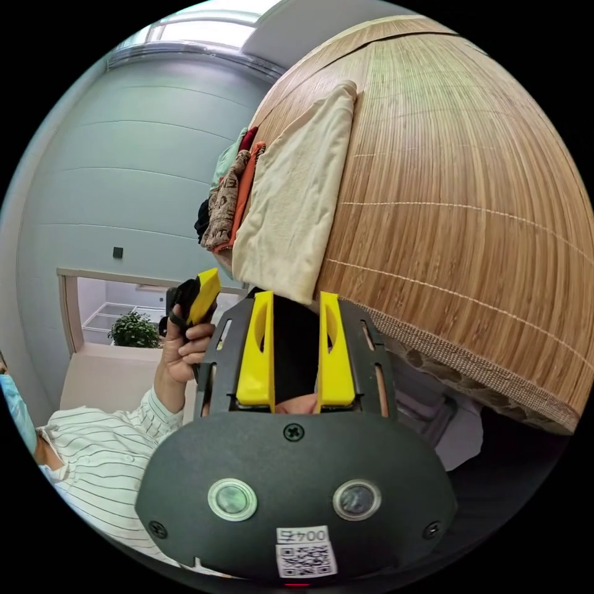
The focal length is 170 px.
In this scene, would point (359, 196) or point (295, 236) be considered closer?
point (359, 196)

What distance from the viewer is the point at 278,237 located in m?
0.264

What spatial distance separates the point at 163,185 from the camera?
103.9 cm

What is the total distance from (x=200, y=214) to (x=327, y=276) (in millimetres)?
921

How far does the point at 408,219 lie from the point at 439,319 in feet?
0.276

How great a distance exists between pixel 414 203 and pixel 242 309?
0.158 meters

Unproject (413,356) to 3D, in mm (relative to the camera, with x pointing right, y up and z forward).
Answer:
(106, -52, 133)

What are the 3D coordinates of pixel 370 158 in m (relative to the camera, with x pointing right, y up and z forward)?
(0.082, 0.158, 0.144)

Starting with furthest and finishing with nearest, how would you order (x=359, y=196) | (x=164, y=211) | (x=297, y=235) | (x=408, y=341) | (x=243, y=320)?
(x=164, y=211), (x=297, y=235), (x=359, y=196), (x=408, y=341), (x=243, y=320)

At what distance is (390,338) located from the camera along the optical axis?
12.1cm

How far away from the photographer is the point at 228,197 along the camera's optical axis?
1.462 ft

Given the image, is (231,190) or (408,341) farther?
(231,190)

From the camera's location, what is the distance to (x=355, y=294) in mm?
156

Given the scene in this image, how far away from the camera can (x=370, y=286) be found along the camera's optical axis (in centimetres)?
14.3

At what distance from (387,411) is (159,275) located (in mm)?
1821

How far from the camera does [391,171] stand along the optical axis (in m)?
0.128

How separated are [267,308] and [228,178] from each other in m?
0.539

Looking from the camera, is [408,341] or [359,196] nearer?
[408,341]

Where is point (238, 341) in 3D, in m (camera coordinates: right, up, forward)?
(-0.029, -0.020, 0.079)

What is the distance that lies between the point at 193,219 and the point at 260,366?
1744 mm

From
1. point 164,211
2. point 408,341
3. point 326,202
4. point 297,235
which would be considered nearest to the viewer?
point 408,341

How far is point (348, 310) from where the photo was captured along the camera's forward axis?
0.319 feet

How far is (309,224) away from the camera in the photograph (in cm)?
20.8
